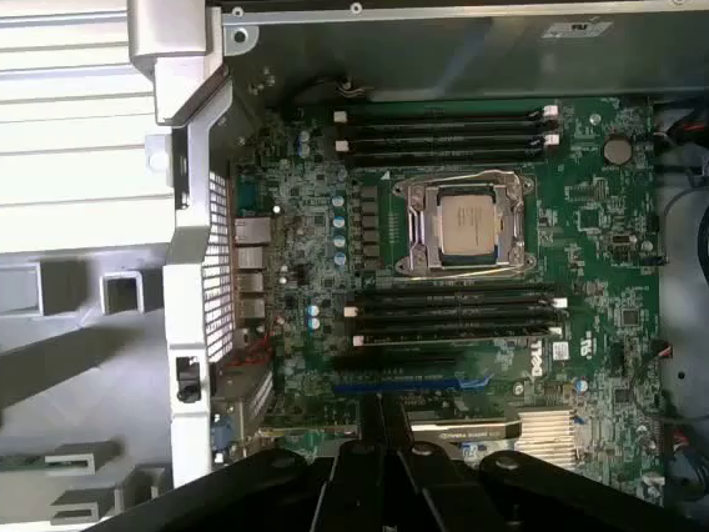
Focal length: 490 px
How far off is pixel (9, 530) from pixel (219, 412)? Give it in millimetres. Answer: 277
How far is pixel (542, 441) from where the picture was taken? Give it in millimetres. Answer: 357
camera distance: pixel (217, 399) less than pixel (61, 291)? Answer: yes
